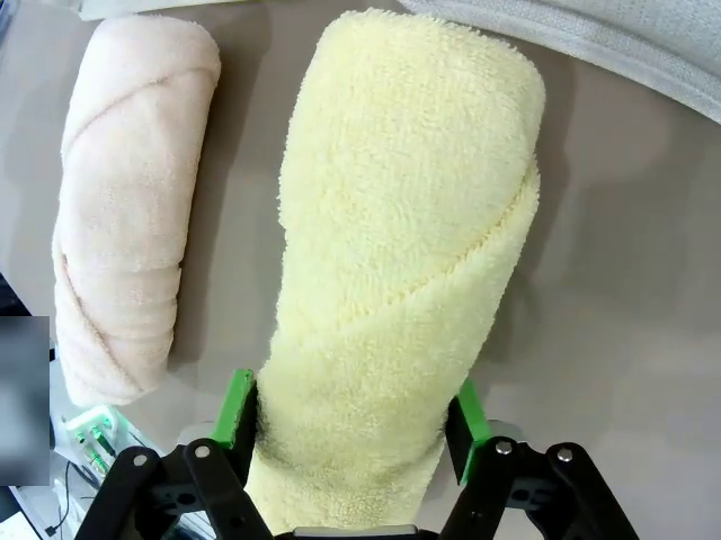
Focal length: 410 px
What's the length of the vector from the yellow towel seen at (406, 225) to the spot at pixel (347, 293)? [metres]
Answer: ~0.022 m
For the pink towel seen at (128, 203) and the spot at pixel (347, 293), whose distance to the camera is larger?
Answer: the pink towel seen at (128, 203)
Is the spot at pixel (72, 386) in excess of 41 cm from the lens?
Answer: nope
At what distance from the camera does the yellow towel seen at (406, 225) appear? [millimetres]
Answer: ~93 mm
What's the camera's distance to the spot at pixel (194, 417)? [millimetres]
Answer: ~251 mm
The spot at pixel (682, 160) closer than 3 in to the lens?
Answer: nope
